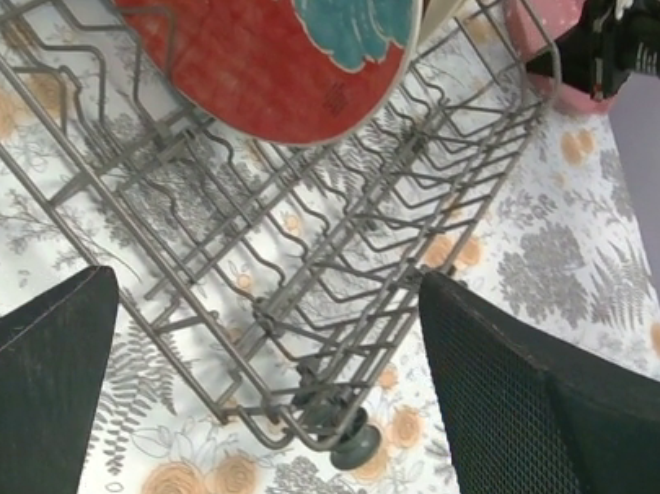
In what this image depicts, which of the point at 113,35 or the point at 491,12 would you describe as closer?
the point at 113,35

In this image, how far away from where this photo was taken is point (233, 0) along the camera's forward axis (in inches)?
13.72

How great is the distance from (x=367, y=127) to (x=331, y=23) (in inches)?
7.95

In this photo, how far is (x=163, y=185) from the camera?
386 millimetres

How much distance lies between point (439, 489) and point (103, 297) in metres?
0.408

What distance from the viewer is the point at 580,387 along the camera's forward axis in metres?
0.083

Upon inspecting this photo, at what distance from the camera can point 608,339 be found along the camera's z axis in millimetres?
689

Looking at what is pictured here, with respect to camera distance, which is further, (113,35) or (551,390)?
(113,35)

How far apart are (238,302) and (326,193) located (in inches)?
4.54

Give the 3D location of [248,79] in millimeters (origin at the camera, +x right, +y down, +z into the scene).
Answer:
(-48, -99, 371)

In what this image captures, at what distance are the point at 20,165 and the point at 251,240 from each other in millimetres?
152

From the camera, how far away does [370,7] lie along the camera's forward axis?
0.296 metres

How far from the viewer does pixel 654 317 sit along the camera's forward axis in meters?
0.764

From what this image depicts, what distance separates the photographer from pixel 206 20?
0.365 m

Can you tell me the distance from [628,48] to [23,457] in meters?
0.601

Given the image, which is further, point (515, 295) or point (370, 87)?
point (515, 295)

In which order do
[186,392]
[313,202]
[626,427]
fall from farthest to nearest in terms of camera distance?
[313,202]
[186,392]
[626,427]

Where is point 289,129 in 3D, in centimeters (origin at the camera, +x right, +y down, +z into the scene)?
(-2.4, -6.8, 36.8)

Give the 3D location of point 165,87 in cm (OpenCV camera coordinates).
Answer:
(-10.7, -10.4, 40.1)

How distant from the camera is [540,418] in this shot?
0.086 meters

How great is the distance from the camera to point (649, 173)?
32.10 inches

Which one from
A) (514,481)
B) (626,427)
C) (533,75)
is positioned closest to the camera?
(626,427)

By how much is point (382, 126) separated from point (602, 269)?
1.083ft
